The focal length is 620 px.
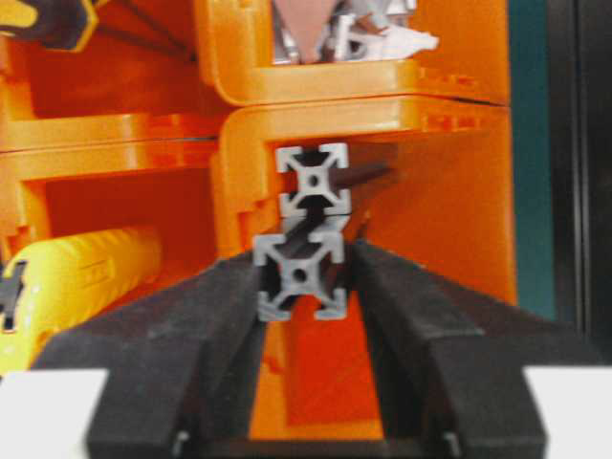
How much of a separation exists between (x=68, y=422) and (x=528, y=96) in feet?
0.906

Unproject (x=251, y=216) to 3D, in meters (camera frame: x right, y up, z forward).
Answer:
(-0.014, 0.006, 0.177)

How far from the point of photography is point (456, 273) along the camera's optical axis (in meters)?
0.314

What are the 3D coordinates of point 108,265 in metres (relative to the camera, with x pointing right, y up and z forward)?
(-0.073, -0.010, 0.235)

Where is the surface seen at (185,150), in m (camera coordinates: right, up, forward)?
(-0.044, 0.033, 0.234)

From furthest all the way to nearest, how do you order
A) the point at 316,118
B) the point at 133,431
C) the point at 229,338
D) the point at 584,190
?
1. the point at 584,190
2. the point at 316,118
3. the point at 229,338
4. the point at 133,431

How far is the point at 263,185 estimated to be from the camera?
0.172 meters

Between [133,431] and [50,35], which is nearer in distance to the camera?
[133,431]

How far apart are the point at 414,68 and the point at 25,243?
0.142 m

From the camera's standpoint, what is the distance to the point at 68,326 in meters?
0.205

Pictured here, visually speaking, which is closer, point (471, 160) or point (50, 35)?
point (50, 35)

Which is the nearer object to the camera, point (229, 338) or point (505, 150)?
point (229, 338)

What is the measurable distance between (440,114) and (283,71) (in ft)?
0.198

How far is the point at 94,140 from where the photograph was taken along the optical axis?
0.209 meters

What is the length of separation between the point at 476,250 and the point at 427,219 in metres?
0.029

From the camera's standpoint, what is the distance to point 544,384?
78 millimetres

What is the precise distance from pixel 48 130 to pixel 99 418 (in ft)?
0.508

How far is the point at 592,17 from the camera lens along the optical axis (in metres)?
0.284

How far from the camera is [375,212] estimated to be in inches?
12.96

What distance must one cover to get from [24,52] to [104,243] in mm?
73

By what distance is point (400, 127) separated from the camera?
173mm

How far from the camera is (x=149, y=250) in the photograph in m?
0.281

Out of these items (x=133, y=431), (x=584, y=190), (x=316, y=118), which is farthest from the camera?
(x=584, y=190)
